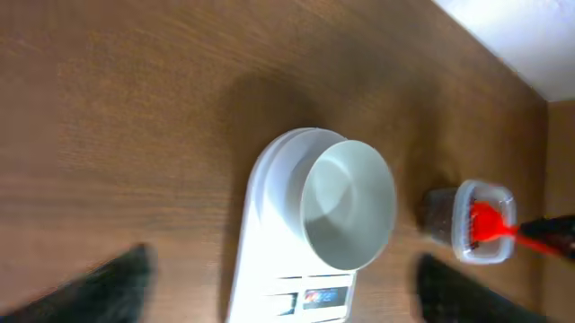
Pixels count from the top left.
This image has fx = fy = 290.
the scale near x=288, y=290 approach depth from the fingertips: 14.5 centimetres
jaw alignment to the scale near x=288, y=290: 0.1 centimetres to the right; 18.4 centimetres down
